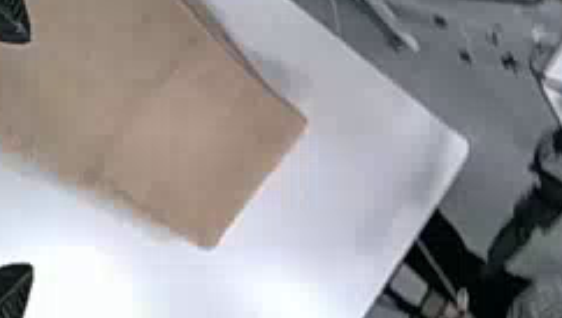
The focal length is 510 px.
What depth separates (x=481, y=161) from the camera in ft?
11.365

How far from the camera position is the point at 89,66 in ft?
1.152

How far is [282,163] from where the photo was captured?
23.45 inches

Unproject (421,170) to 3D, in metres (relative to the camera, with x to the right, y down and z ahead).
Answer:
(0.228, 0.019, 0.864)

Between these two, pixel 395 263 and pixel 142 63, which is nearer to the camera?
pixel 142 63

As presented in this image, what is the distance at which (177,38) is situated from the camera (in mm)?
395

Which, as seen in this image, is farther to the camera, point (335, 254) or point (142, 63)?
point (335, 254)

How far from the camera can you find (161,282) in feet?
1.808

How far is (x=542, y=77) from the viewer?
1.251m

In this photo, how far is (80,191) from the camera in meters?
0.418

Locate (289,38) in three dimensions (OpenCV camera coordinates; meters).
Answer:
(0.007, -0.121, 0.506)

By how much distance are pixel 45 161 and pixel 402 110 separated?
510 mm

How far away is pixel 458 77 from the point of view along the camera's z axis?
266.9 cm

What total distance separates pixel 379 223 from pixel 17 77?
658 millimetres

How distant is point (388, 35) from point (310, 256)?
1529 mm

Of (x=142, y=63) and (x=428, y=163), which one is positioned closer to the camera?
(x=142, y=63)

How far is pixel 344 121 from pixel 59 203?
36.3 centimetres
